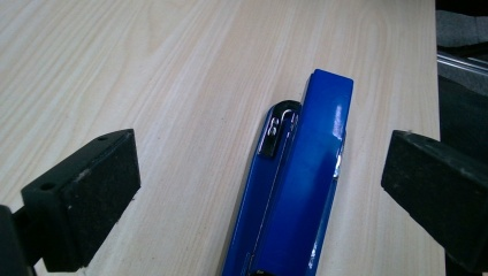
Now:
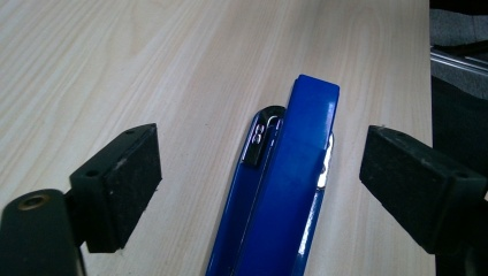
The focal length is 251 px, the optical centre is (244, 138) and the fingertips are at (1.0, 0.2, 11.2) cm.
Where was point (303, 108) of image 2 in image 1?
[319, 101]
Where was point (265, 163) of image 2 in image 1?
[281, 155]
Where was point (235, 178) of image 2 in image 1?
[251, 170]
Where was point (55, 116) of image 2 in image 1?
[78, 111]
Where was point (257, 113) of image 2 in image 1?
[271, 107]
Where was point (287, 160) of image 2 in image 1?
[304, 150]
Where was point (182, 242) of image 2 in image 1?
[202, 229]
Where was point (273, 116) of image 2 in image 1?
[287, 110]
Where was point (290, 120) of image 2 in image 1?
[307, 112]
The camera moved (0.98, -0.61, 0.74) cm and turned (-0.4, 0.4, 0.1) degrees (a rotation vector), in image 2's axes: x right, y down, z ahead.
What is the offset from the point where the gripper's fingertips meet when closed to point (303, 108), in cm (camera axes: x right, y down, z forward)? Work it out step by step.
Match in image 1: (319, 101)
Lens distortion: small
Corrected for the turn = (319, 101) rotated by (0.4, -0.4, -0.1) degrees = (317, 99)
Parallax in x = 317 − 303 = 14 px
Pixels from centre = 317 − 244 = 73 px
Depth = (focal length × move right − pixels from centre × move ahead) / parallax = (251 × 0.98 − 73 × 0.74) / 14 = (245.98 − 54.02) / 14 = 191.96 / 14 = 13.7 cm
Right of the camera = (x − centre x) × depth / focal length = (303 − 244) × 13.7 / 251 = 3.2 cm
Down from the camera = (y − centre y) × depth / focal length = (108 − 138) × 13.7 / 251 = -1.6 cm
Offset = (right, down, depth) − fingertips = (3.2, -1.6, 13.7) − (1.0, 0.2, 11.2) = (2.2, -1.8, 2.5) cm
Would the fingertips close on that exact spot? no
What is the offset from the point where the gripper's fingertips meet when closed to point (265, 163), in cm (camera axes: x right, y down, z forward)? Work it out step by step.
Match in image 1: (281, 155)
Lens distortion: small, but the point shifts too little to triangulate reliably
Estimated depth ≈ 14.5 cm
Right of the camera = (x − centre x) × depth / focal length = (265 − 244) × 14.5 / 251 = 1.2 cm
Down from the camera = (y − centre y) × depth / focal length = (163 − 138) × 14.5 / 251 = 1.4 cm
Offset = (right, down, depth) − fingertips = (1.2, 1.4, 14.5) − (1.0, 0.2, 11.2) = (0.2, 1.2, 3.3) cm
Would the fingertips close on that exact spot? no
